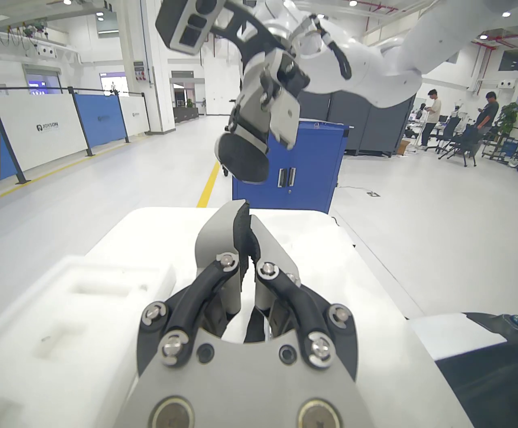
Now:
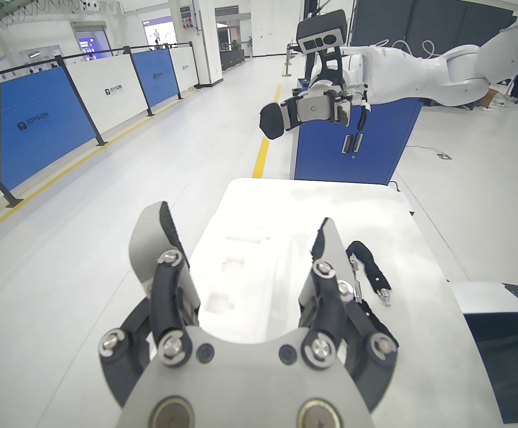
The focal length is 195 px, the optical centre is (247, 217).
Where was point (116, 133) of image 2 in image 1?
[44, 172]
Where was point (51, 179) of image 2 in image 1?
out of view
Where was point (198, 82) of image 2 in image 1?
[149, 129]
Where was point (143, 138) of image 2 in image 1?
[75, 177]
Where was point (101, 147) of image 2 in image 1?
[21, 185]
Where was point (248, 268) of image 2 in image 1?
[84, 344]
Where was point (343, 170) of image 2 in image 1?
[282, 204]
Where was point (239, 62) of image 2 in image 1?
[193, 117]
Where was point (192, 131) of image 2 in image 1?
[134, 171]
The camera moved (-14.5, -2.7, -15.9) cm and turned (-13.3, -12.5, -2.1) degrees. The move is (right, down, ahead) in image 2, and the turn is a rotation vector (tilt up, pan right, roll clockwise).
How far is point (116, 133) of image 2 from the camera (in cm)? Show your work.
Same point in image 1: (44, 172)
Lens distortion: too large to triangulate
Estimated depth ≈ 320.6 cm
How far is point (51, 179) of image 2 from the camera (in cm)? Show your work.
Same point in image 1: out of view, so can't triangulate
Estimated depth ≈ 223.1 cm
